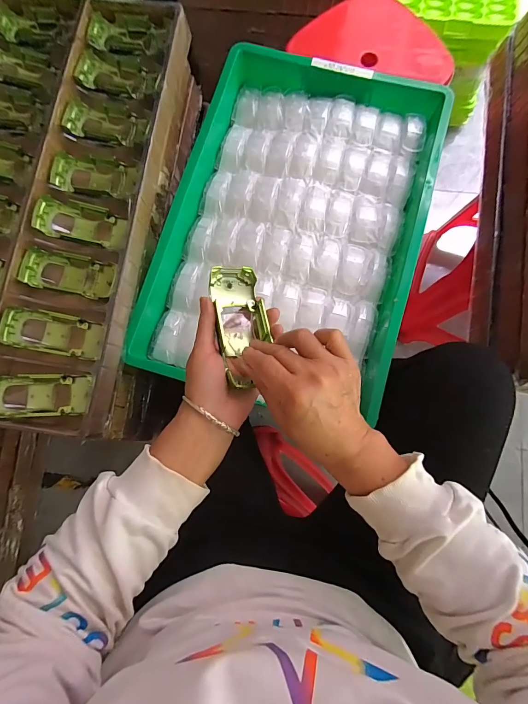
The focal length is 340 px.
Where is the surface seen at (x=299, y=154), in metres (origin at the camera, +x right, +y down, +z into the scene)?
(0.058, -0.321, 0.554)

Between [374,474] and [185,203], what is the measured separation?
46.2cm

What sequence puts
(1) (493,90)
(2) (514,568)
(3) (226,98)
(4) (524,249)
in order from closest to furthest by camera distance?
(2) (514,568)
(4) (524,249)
(3) (226,98)
(1) (493,90)

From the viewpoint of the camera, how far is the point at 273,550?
43.2cm

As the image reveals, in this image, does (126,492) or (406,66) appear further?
(406,66)

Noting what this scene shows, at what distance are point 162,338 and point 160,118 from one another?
1.047 ft

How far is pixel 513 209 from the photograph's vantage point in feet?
1.748

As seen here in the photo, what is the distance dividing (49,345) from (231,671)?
0.431 meters

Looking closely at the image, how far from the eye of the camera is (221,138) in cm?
57.4

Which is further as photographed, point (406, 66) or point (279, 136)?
point (406, 66)

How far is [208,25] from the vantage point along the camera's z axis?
0.912m

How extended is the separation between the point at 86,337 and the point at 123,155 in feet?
0.990

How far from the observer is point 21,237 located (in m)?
0.457

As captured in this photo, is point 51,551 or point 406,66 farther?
point 406,66

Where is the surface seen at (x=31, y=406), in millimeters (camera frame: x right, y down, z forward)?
(-305, 72, 447)

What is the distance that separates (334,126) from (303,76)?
3.99 inches

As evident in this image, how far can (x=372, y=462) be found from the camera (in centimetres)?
28.9

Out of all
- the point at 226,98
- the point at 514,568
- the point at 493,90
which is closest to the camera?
the point at 514,568

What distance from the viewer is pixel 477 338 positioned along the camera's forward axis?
564 mm

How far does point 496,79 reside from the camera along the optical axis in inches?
25.55

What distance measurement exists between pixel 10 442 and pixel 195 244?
755 mm

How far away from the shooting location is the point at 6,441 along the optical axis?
34.10 inches

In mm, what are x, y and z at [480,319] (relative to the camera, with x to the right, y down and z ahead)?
(358, -53, 562)
